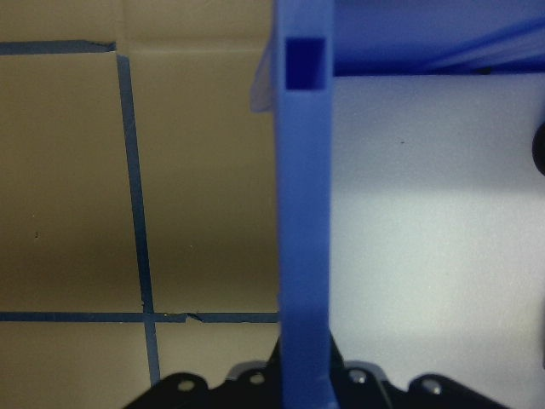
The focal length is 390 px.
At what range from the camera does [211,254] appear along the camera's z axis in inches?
13.86

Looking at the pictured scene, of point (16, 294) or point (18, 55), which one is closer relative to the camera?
point (18, 55)

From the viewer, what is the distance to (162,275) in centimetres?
35.8

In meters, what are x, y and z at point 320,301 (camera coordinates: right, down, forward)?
(0.012, 0.025, 0.102)

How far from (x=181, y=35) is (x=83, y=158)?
133 mm

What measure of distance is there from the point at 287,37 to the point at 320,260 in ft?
0.173

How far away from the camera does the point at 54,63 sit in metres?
0.322

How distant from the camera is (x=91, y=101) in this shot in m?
0.327

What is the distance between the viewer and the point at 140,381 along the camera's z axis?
1.253 ft

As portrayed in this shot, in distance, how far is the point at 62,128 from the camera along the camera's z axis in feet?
1.091

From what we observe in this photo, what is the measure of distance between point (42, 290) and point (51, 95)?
0.178m

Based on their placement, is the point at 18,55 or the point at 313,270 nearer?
the point at 313,270

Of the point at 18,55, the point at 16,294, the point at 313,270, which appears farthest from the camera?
the point at 16,294

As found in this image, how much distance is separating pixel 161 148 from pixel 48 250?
14.3 cm

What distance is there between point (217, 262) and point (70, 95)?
187 mm

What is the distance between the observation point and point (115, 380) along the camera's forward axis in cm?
38.3

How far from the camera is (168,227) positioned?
0.348 meters

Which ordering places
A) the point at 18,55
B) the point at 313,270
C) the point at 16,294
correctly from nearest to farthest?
1. the point at 313,270
2. the point at 18,55
3. the point at 16,294

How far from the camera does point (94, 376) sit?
15.07 inches

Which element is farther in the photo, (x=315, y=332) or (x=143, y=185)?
(x=143, y=185)

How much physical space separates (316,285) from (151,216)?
10.78 inches

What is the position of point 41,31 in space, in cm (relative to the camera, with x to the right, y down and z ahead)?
(-19.0, -13.9, 31.7)

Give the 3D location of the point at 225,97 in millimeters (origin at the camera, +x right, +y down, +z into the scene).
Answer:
(-42, -87, 323)
